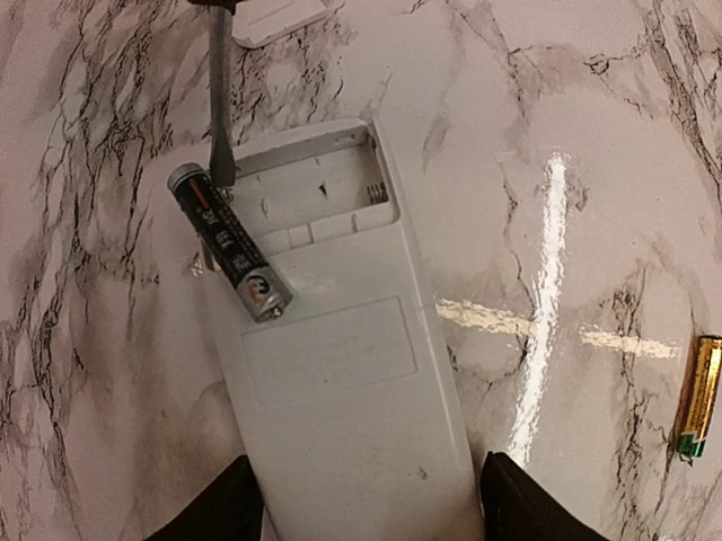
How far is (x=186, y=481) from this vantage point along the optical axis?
9.8cm

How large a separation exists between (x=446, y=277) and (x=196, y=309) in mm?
72

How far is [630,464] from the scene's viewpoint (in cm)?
9.6

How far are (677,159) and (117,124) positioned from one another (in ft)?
0.686

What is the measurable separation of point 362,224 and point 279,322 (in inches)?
1.15

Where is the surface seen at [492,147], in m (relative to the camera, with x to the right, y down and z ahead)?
(0.038, -0.040, 0.107)

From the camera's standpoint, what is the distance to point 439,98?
0.109 m

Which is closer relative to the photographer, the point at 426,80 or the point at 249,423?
the point at 249,423

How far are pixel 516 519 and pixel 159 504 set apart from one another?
0.107m

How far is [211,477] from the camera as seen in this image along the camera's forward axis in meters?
0.098

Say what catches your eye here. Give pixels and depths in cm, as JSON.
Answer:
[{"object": "remote control", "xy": [340, 373], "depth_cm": 8.3}]

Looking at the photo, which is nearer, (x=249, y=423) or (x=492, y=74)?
(x=249, y=423)

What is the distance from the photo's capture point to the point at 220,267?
0.078 meters

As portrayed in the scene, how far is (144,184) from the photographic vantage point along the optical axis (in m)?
0.108

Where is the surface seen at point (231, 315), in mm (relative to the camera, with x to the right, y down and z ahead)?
(-31, 8, 84)

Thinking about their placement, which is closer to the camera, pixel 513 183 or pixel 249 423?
pixel 249 423

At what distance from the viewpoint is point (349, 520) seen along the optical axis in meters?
0.079

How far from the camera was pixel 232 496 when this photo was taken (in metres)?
0.073
